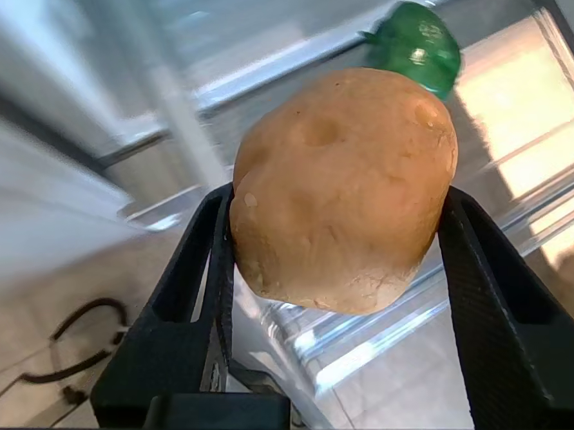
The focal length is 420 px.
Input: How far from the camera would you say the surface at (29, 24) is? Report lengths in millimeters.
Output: 252 mm from the camera.
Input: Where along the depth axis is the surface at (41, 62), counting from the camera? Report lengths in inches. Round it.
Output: Close to 11 in.
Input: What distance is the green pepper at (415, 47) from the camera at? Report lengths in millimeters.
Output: The depth is 357 mm.
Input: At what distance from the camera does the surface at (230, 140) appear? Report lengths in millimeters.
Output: I'd estimate 418 mm.
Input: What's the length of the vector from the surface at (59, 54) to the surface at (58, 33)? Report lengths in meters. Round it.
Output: 0.02 m or so.
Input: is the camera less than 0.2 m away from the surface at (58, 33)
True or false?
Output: False
